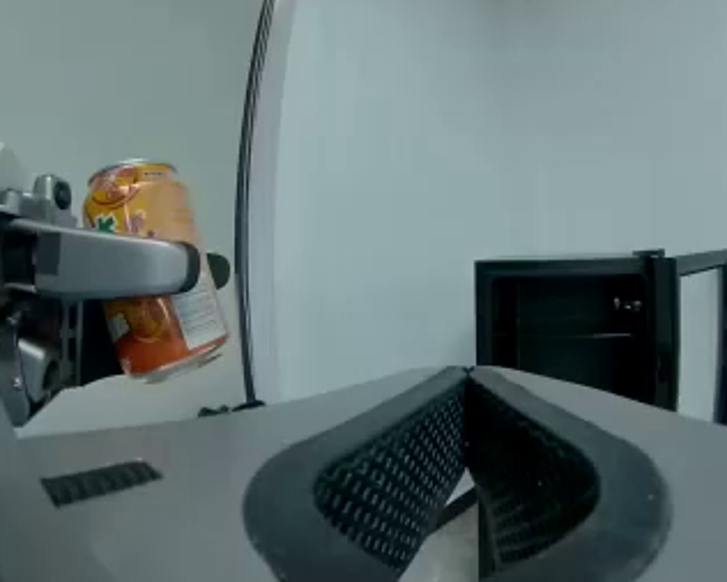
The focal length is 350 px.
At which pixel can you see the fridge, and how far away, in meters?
(606, 323), 0.662 meters

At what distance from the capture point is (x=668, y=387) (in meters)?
0.497

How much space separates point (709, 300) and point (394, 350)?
0.887 meters

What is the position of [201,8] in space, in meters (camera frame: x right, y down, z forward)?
(-0.567, -0.817, 0.862)

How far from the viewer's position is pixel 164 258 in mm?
174

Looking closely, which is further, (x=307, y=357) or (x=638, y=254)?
(x=307, y=357)

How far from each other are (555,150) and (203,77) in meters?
1.335

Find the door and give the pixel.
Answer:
[707,332]

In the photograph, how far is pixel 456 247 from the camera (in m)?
1.202

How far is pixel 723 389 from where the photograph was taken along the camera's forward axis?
0.615m

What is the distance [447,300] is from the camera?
119.7 centimetres

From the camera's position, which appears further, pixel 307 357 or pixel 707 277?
pixel 307 357

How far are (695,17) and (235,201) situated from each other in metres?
1.749

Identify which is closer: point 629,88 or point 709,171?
point 709,171

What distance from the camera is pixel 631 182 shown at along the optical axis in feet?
3.228

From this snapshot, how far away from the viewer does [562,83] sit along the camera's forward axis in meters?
1.114

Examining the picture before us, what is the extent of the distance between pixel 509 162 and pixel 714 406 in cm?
120.3

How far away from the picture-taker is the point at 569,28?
1022 millimetres

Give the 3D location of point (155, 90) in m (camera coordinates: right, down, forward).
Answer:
(-0.622, -0.514, 0.862)
